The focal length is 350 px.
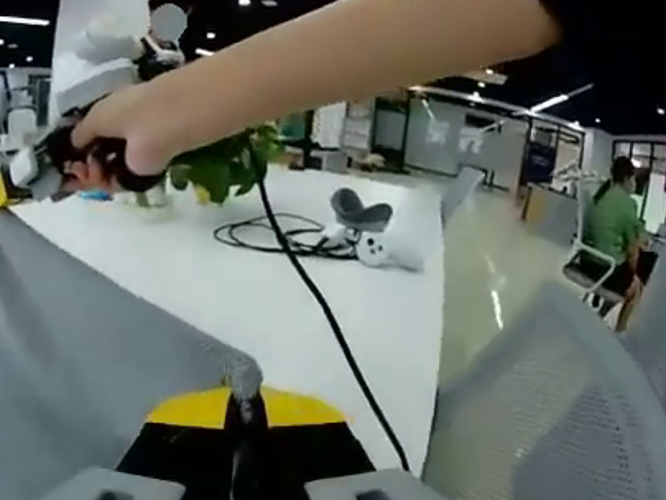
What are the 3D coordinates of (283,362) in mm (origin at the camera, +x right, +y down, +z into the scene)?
(-50, 123, 363)

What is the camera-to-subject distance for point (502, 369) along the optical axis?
1.006ft

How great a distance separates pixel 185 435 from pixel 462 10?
8.34 inches

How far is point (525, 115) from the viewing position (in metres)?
5.44

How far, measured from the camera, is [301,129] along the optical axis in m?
1.95

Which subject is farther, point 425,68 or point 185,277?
point 185,277

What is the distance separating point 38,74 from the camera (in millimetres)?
3364

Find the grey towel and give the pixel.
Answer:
(56, 374)

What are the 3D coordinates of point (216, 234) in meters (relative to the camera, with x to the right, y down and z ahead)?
(-0.242, -0.032, 0.695)

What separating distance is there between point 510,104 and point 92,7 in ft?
21.81

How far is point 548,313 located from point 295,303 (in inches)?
13.10

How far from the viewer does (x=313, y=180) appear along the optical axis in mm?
1524

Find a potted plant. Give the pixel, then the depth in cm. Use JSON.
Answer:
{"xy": [229, 160], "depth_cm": 68.6}

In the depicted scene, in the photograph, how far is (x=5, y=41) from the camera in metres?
2.79

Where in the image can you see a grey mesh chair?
(584, 438)

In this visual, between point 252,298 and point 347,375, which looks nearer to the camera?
point 347,375

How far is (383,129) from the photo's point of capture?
247.42 inches

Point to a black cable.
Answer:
(306, 282)

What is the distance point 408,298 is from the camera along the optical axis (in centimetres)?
56.8

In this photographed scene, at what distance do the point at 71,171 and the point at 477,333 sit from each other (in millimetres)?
2286

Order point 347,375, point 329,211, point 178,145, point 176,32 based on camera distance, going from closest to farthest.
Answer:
point 178,145, point 347,375, point 329,211, point 176,32
